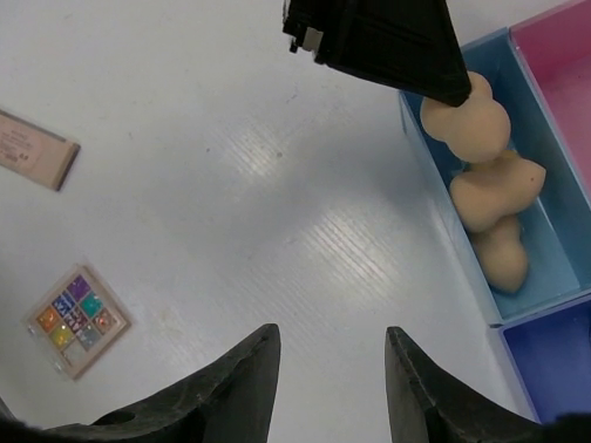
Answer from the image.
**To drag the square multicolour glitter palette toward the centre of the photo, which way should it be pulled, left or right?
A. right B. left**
A

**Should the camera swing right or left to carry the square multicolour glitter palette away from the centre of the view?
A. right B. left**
A

